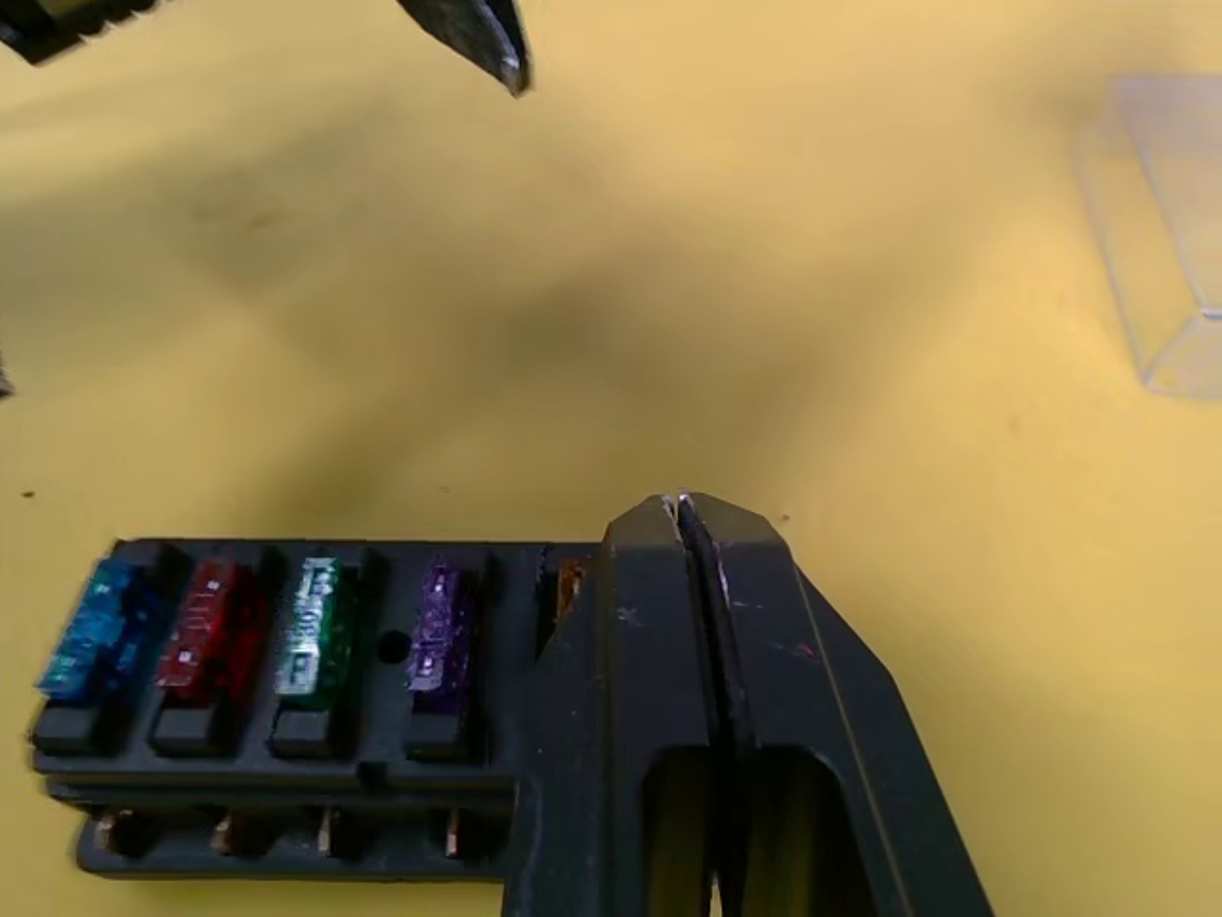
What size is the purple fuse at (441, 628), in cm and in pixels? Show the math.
Real span ≈ 2.0 cm
Opposite edges: (435, 711), (446, 562)
Span in pixels = sqrt((446 - 435)^2 + (711 - 562)^2) = 149 px
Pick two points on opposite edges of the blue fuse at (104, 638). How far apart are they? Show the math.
Real span ≈ 1.1 cm
Opposite edges: (69, 621), (144, 658)
Span in pixels = sqrt((144 - 69)^2 + (658 - 621)^2) = 84 px
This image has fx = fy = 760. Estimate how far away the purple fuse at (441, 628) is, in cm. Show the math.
Distance = focal length * real span / span in pixels = 760 * 2.0 / 149 = 10.2 cm
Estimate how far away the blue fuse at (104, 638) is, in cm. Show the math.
Distance = focal length * real span / span in pixels = 760 * 1.1 / 84 = 10.0 cm
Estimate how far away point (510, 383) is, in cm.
16.2
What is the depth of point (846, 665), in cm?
6.5
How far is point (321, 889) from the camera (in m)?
0.113
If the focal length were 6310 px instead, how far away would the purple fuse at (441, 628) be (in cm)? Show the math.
Distance = focal length * real span / span in pixels = 6310 * 2.0 / 149 = 84.7 cm
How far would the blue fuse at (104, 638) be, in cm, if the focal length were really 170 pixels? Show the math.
Distance = focal length * real span / span in pixels = 170 * 1.1 / 84 = 2.2 cm
